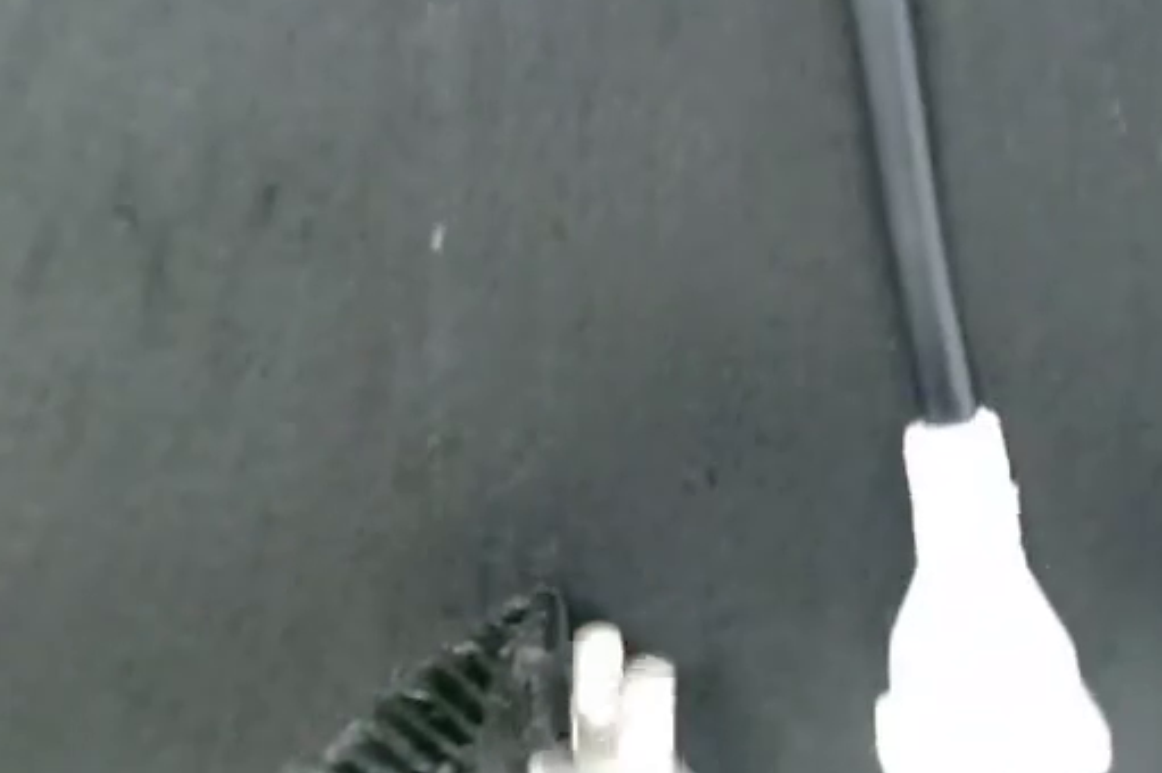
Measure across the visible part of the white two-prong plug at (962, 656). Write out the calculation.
Physical size ~ 2.1 cm
Opposite edges: (890, 682), (1061, 621)
Apparent size = sqrt((1061 - 890)**2 + (682 - 621)**2) = 182 px
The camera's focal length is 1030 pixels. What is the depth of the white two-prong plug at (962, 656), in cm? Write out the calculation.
Depth = focal length * physical size / apparent size = 1030 * 2.1 / 182 = 11.9 cm
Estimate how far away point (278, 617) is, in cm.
11.9
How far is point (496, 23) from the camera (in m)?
0.092
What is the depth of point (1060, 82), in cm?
9.5
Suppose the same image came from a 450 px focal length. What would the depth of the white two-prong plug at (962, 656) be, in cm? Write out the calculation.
Depth = focal length * physical size / apparent size = 450 * 2.1 / 182 = 5.2 cm
